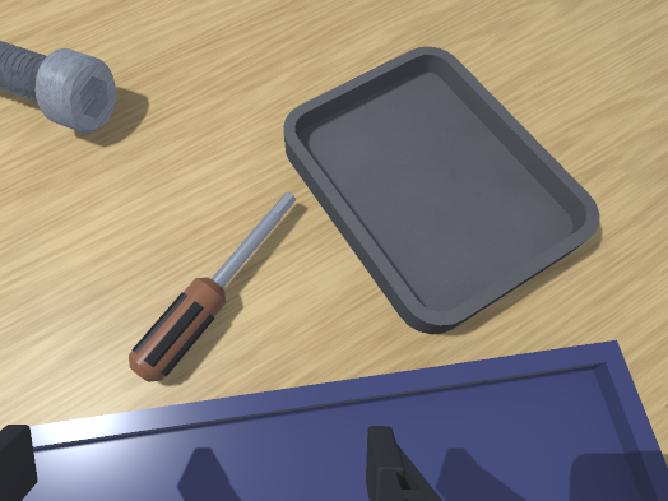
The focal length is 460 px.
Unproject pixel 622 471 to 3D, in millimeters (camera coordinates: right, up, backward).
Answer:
(92, -71, -149)

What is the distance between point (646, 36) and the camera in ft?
0.762

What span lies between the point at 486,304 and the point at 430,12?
0.514ft

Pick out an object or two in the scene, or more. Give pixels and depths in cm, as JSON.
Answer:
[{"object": "screwdriver", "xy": [196, 307], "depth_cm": 15.4}, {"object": "tray", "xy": [436, 186], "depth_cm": 19.1}, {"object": "bolt", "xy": [17, 70], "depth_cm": 18.5}]

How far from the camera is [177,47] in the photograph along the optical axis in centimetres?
22.2

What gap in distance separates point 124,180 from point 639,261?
210 mm

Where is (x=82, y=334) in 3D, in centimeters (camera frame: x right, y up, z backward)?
(-9.3, -3.1, -16.3)

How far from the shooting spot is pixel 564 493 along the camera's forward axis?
146 mm

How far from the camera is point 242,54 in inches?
8.71

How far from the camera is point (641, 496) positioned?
0.477 ft

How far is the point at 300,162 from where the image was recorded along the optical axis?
7.24 inches

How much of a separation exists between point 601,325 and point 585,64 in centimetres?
12.7

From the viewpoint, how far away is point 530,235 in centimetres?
18.3

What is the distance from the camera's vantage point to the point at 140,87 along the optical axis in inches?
8.32
